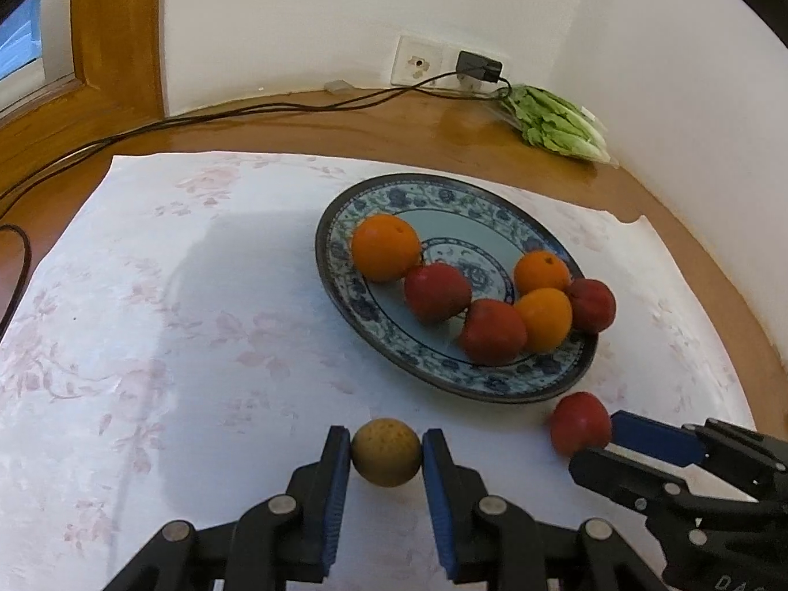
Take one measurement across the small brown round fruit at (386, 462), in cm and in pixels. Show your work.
Actual size ≈ 2.5 cm
Edges: (386, 417), (386, 488)
Size in the image = 488 - 417 = 71 px
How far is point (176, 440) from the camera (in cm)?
12.5
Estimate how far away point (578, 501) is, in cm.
14.4
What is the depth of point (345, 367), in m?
0.160
